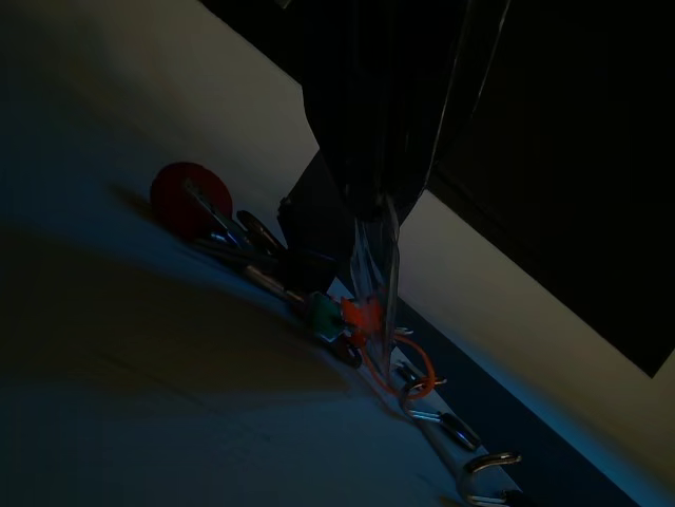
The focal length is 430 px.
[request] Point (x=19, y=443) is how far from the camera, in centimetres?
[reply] 8.9
